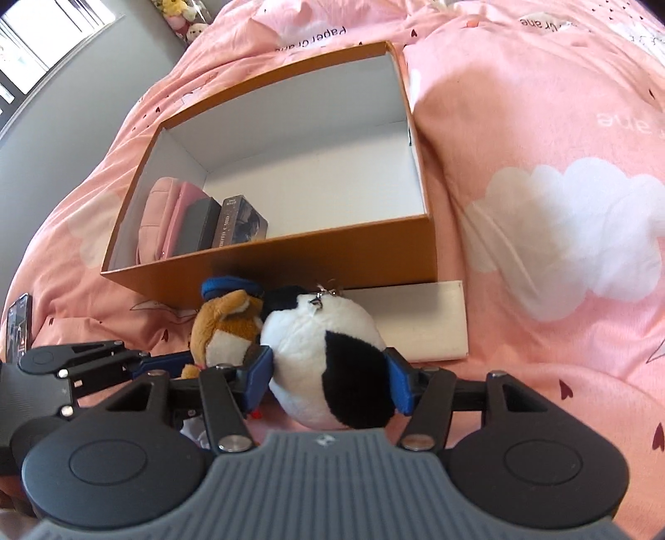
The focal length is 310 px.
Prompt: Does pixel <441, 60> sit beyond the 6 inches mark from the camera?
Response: Yes

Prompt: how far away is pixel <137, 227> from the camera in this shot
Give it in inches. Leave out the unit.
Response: 11.6

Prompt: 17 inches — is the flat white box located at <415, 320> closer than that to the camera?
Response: Yes

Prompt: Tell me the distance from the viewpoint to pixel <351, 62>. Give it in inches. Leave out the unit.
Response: 10.2

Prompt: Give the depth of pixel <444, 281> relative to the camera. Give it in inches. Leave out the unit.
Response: 9.1

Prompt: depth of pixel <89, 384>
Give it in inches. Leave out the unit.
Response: 5.8

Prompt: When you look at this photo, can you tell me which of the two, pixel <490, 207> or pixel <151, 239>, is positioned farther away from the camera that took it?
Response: pixel <151, 239>

